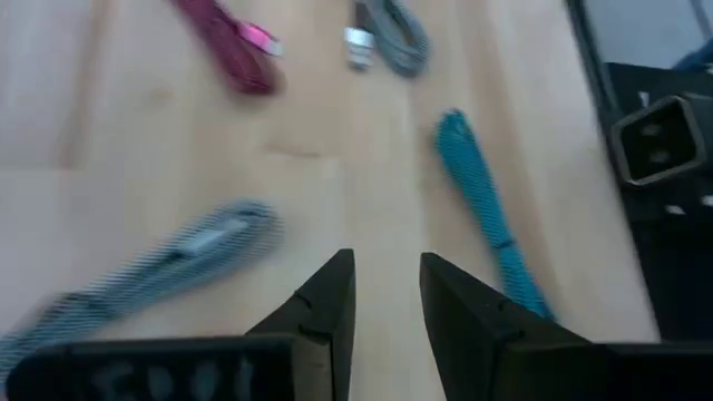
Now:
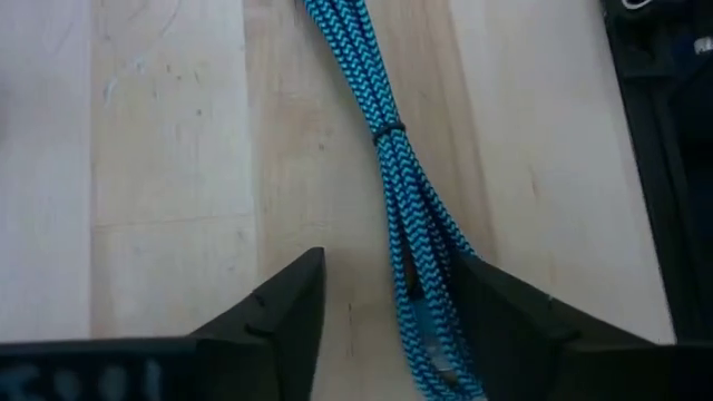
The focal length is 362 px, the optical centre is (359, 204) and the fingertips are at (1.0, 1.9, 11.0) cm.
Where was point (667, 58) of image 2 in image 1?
[655, 211]
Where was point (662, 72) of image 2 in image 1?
[653, 218]
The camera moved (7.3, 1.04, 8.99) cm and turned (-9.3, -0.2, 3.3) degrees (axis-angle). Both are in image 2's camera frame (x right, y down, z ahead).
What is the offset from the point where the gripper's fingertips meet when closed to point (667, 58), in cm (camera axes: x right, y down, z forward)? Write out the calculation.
Same point in image 1: (655, 211)
Lens distortion: small
Corrected for the turn = (655, 211) rotated by (9.3, 0.2, -3.3) degrees = (659, 134)
Shift in y = 134 - 58 = 76 px
Pixels from centre = 134 - 204 = -70 px
Depth = (focal length * move down - pixels from centre * move ahead) / shift = (362 * 1.04 - (-70) * 8.99) / 76 = (376.48 - (-629.3)) / 76 = 1005.78 / 76 = 13.2 cm
Right of the camera ~ 11.4 cm
Down from the camera ~ -5.4 cm
From the fingertips = (right, down, depth) - fingertips = (11.4, -5.4, 13.2) - (1.0, 1.9, 11.0) = (10.4, -7.3, 2.2) cm
Between the fingers? no
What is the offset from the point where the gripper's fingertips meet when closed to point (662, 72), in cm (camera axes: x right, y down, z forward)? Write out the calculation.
Same point in image 1: (653, 218)
Lens distortion: small
Corrected for the turn = (653, 218) rotated by (9.3, 0.2, -3.3) degrees = (657, 142)
Shift in y = 142 - 72 = 70 px
Pixels from centre = 142 - 204 = -62 px
Depth = (focal length * move down - pixels from centre * move ahead) / shift = (362 * 1.04 - (-62) * 8.99) / 70 = (376.48 - (-557.38)) / 70 = 933.86 / 70 = 13.3 cm
Right of the camera ~ 11.3 cm
Down from the camera ~ -4.9 cm
From the fingertips = (right, down, depth) - fingertips = (11.3, -4.9, 13.3) - (1.0, 1.9, 11.0) = (10.3, -6.8, 2.3) cm
Between the fingers? no
